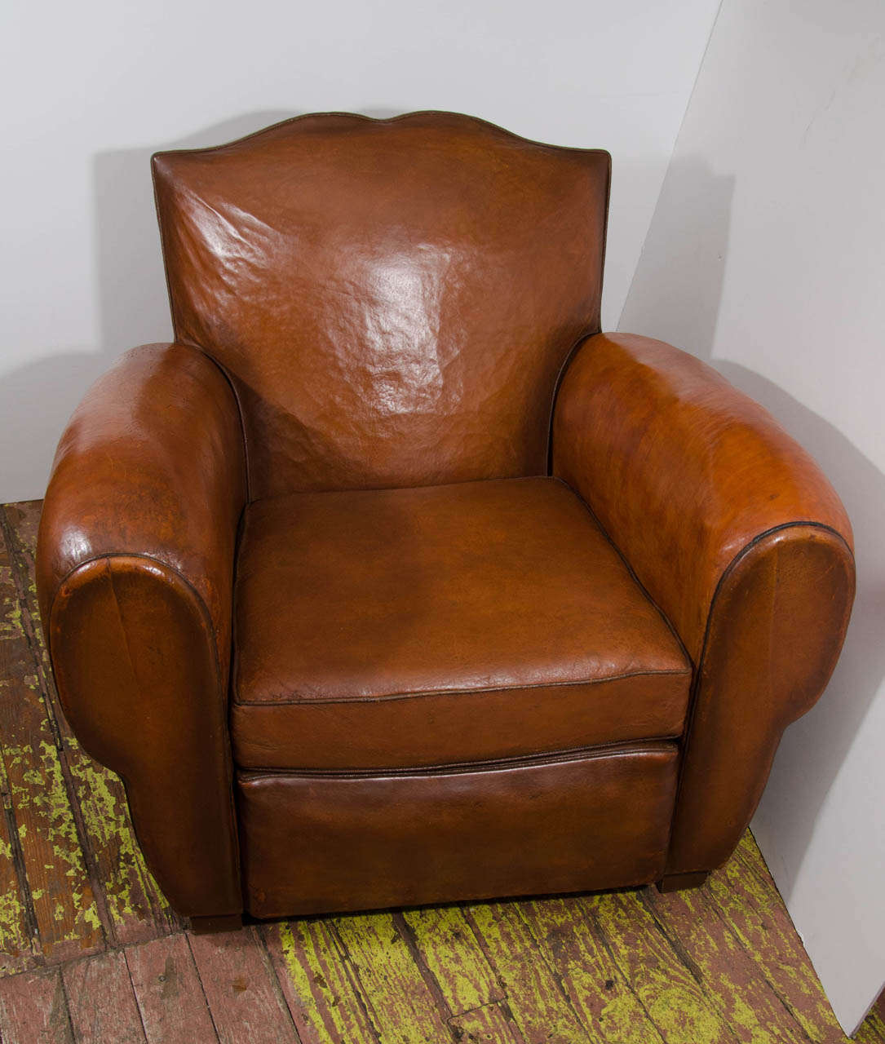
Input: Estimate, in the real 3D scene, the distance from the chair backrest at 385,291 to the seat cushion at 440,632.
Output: 2ft or so.
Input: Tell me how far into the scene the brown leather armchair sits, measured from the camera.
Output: About 7ft.
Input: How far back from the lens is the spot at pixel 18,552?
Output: 9ft, roughly.
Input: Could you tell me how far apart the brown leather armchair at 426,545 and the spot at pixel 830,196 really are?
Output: Best guess: 2ft.
